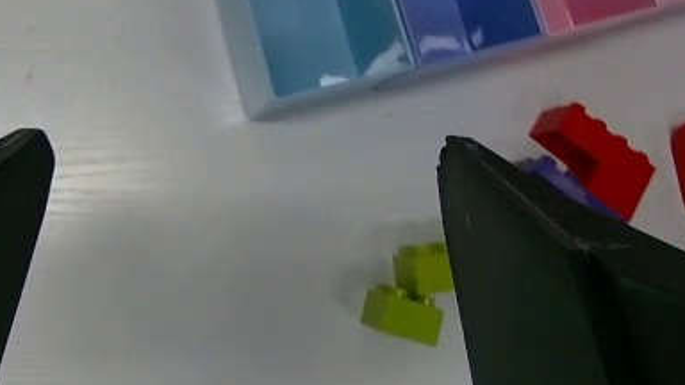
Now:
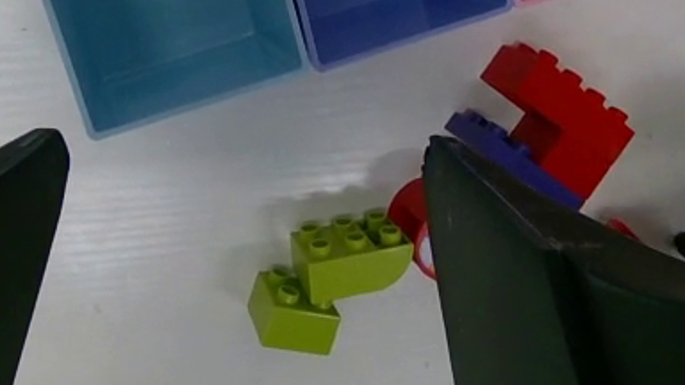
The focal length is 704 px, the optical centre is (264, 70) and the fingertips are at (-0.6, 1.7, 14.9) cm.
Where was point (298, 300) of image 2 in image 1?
[404, 294]
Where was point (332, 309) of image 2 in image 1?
[435, 303]
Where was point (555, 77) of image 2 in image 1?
[586, 123]
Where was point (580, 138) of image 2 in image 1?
[613, 168]
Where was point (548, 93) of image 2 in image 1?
[582, 134]
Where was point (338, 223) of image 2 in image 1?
[428, 245]
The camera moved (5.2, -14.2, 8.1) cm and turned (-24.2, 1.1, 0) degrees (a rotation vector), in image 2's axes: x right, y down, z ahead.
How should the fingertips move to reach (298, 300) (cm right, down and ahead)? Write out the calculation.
Same point in image 1: (404, 294)
Lens distortion: small
With the camera's turn undone = (404, 294) rotated by (24.2, -1.1, 0) degrees = (384, -11)
Shift in y = -11 − 300 = -311 px
Pixels from centre = -11 − 70 = -81 px
Depth = (focal length × move down − pixels from centre × move ahead) / shift = (704 × (-14.2) − (-81) × 8.1) / (-311) = (-9996.8 − (-656.1)) / (-311) = -9340.7 / (-311) = 30.0 cm
Right of the camera = (x − centre x) × depth / focal length = (298 − 264) × 30.0 / 704 = 1.4 cm
Down from the camera = (y − centre y) × depth / focal length = (300 − 70) × 30.0 / 704 = 9.8 cm
Offset = (right, down, depth) − fingertips = (1.4, 9.8, 30.0) − (-0.6, 1.7, 14.9) = (2.0, 8.1, 15.1) cm
Between the fingers? no
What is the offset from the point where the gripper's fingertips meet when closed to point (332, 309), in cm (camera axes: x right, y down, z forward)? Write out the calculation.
Same point in image 1: (435, 303)
Lens distortion: small
With the camera's turn undone = (435, 303) rotated by (24.2, -1.1, 0) degrees = (413, -3)
Shift in y = -3 − 309 = -312 px
Pixels from centre = -3 − 70 = -73 px
Depth = (focal length × move down − pixels from centre × move ahead) / shift = (704 × (-14.2) − (-73) × 8.1) / (-312) = (-9996.8 − (-591.3)) / (-312) = -9405.5 / (-312) = 30.1 cm
Right of the camera = (x − centre x) × depth / focal length = (332 − 264) × 30.1 / 704 = 2.9 cm
Down from the camera = (y − centre y) × depth / focal length = (309 − 70) × 30.1 / 704 = 10.2 cm
Offset = (right, down, depth) − fingertips = (2.9, 10.2, 30.1) − (-0.6, 1.7, 14.9) = (3.5, 8.5, 15.2) cm
Between the fingers? no
